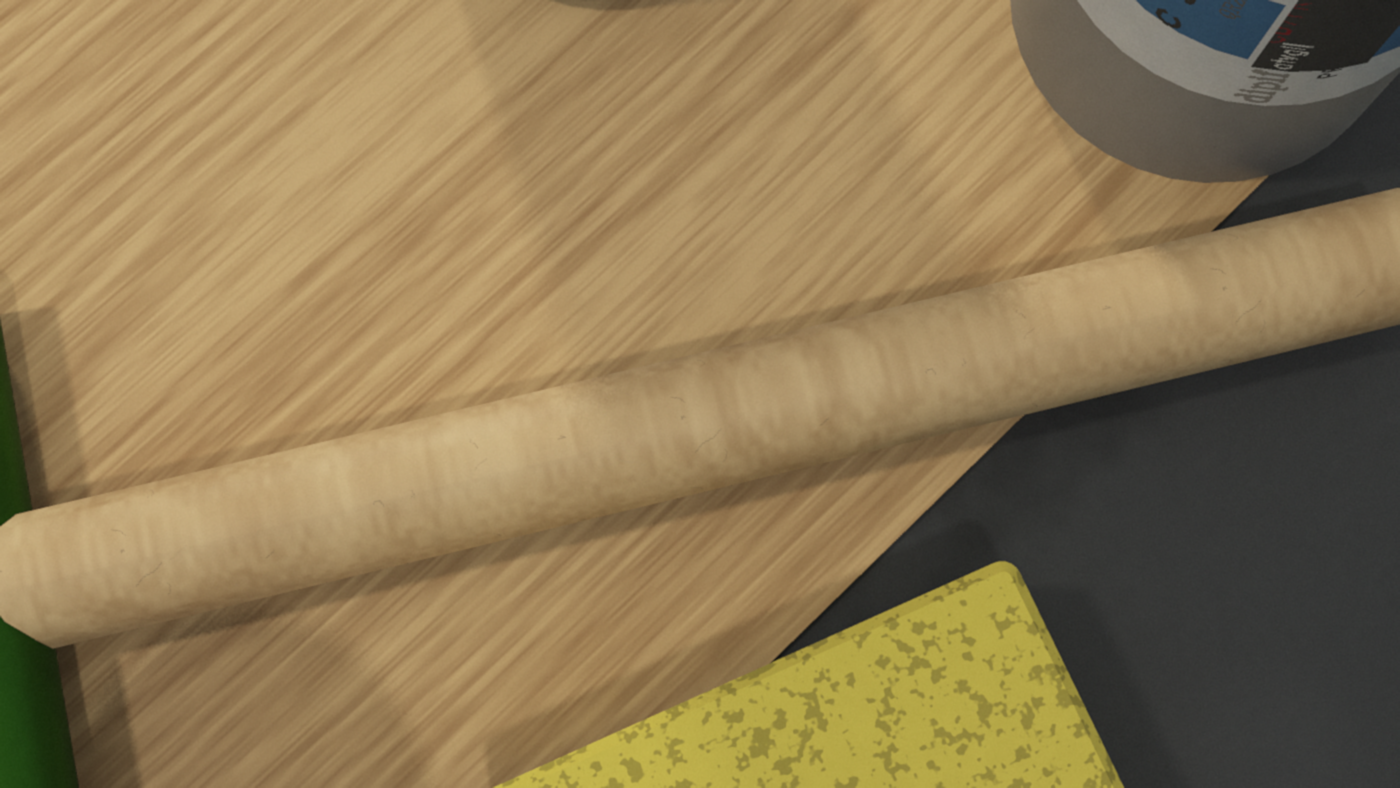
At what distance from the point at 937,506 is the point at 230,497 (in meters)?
0.128

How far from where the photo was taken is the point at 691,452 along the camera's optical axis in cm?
33.5

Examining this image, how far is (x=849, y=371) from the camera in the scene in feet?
1.104

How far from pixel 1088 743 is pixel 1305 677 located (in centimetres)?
6.0

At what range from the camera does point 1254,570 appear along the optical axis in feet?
1.168

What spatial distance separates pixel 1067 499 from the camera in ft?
1.178

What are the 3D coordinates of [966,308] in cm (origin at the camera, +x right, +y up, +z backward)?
(4.7, 1.5, -34.1)

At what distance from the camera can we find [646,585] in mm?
353

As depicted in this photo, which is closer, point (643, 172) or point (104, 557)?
point (104, 557)

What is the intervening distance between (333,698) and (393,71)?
12.2cm

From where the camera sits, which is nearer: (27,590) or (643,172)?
(27,590)

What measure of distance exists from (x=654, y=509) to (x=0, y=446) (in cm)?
11.7

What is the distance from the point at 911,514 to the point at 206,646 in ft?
0.432

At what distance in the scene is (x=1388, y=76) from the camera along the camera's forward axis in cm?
33.8

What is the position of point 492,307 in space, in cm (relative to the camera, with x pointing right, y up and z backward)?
(-3.9, 1.6, -36.5)

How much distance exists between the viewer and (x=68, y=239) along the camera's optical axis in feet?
1.207

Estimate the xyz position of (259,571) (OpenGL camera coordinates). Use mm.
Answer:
(-76, -31, -332)

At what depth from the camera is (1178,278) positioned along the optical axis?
0.341 meters

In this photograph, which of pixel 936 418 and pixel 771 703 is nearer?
pixel 771 703

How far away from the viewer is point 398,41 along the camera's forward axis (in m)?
0.378

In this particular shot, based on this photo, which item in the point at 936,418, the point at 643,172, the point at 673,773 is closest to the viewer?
the point at 673,773

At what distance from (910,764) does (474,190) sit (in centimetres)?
13.9

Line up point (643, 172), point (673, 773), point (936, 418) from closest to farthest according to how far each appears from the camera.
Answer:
1. point (673, 773)
2. point (936, 418)
3. point (643, 172)
